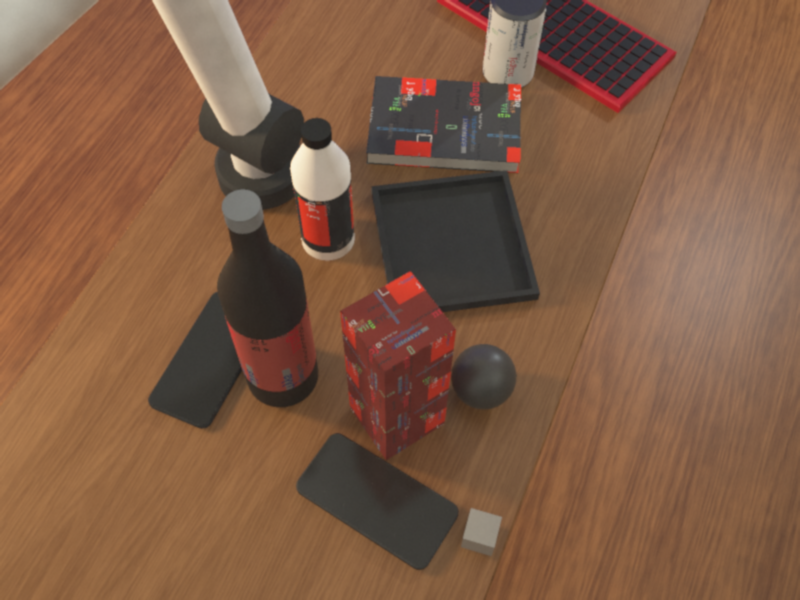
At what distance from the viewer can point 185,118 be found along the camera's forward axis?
2.00 meters

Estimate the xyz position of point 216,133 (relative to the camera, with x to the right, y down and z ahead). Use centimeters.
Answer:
(-20.1, -18.2, 99.0)

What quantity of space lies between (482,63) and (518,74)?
70mm

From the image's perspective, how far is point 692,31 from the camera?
121.8 centimetres

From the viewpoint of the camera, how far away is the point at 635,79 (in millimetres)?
1150

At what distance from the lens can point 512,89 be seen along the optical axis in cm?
113.6

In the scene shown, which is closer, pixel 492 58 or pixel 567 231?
pixel 567 231

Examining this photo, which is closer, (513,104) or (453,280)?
(453,280)

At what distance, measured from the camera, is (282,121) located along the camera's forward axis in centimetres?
97.5

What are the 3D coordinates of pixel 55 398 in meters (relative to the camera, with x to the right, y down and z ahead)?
(-0.359, 0.103, 0.942)

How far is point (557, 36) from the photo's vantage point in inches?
46.78

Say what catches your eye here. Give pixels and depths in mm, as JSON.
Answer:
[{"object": "bottle", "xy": [266, 308], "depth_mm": 771}, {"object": "box", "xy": [398, 363], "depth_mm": 736}]

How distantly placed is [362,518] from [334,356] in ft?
0.60

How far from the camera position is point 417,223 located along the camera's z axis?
105.3 centimetres

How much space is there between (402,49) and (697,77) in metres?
1.11

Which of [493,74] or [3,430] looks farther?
[493,74]

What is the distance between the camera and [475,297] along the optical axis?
98.9cm

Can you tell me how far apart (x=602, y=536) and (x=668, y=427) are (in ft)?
0.80
